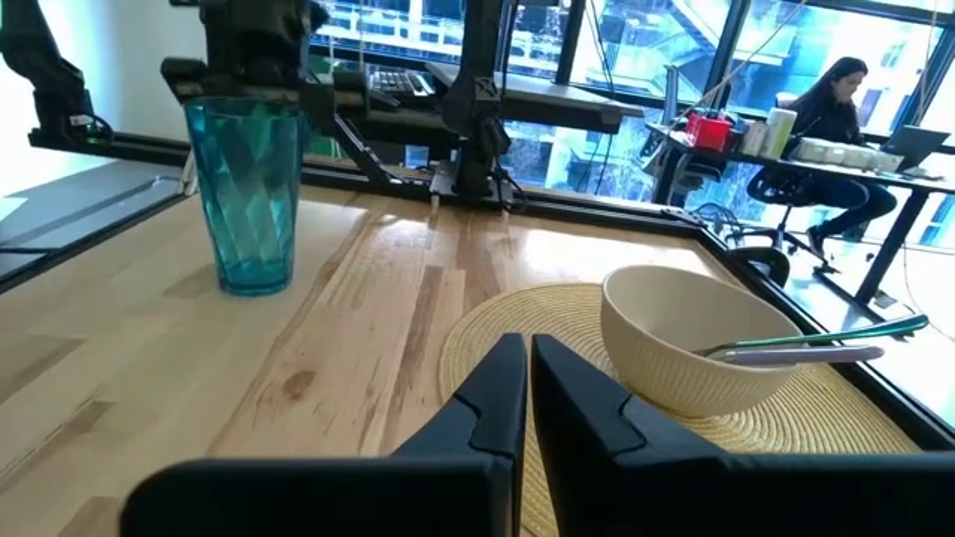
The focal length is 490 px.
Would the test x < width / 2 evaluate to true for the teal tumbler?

Yes.

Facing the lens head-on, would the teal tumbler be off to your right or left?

Right.

